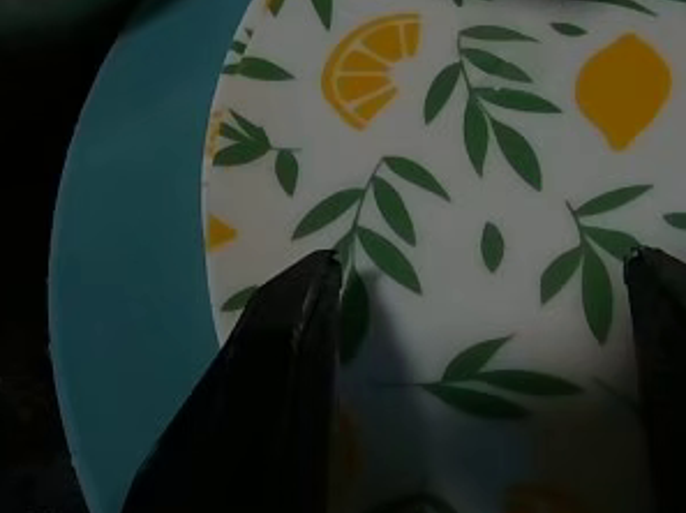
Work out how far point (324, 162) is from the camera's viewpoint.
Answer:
12.9 centimetres
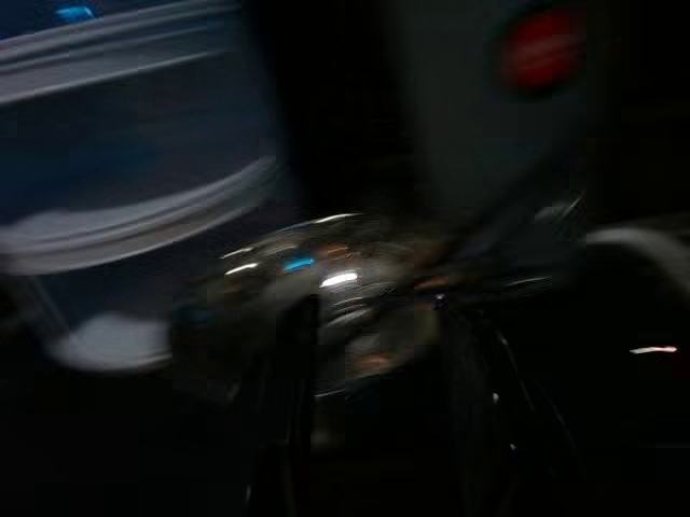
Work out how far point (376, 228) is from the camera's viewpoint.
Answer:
29.2 centimetres
